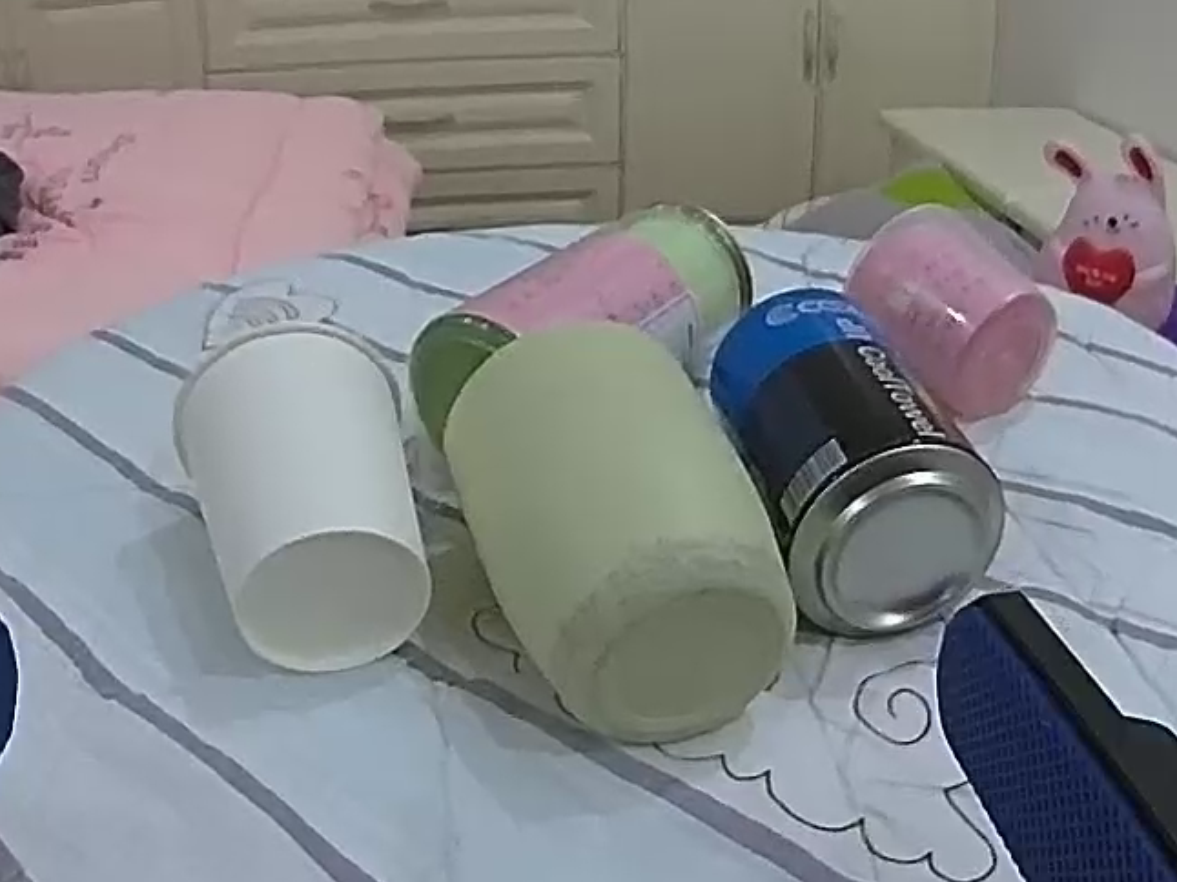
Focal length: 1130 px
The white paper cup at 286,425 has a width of 56 mm.
